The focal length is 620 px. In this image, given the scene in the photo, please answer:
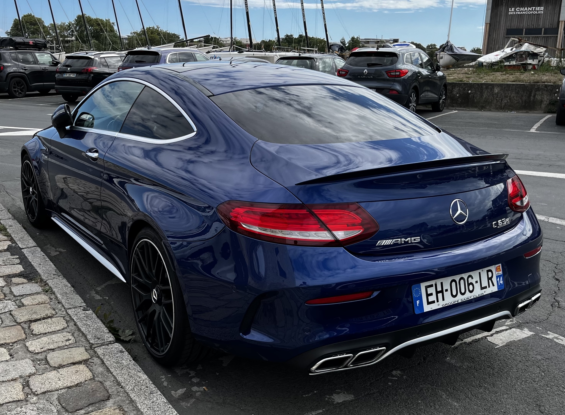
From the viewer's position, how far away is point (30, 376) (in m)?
3.09

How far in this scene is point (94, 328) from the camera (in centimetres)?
363

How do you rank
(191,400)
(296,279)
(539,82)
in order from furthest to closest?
(539,82) → (191,400) → (296,279)

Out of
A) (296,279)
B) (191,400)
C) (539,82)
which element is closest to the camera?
(296,279)

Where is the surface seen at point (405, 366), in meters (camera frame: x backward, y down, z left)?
(-3.34, 0.85, -0.66)

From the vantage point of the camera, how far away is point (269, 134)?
3067 mm

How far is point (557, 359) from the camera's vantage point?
3402mm

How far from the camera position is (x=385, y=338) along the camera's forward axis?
2.59 metres

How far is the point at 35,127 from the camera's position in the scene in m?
13.7

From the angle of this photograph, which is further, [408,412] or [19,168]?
[19,168]

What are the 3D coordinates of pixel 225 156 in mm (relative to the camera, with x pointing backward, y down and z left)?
(-2963, -244, 271)

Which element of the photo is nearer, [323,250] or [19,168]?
[323,250]

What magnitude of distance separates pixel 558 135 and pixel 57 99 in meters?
17.7

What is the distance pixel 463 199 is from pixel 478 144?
28.8ft

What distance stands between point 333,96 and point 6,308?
2.44m

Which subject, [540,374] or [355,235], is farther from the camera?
[540,374]

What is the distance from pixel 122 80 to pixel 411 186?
7.85 feet

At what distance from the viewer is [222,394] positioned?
3.06 meters

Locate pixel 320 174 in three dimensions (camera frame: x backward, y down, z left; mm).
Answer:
(-2651, -139, -163)

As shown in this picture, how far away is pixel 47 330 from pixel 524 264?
2656mm

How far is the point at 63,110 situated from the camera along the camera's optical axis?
15.3 feet

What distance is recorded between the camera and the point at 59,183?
4.73 meters

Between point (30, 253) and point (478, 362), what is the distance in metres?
3.48
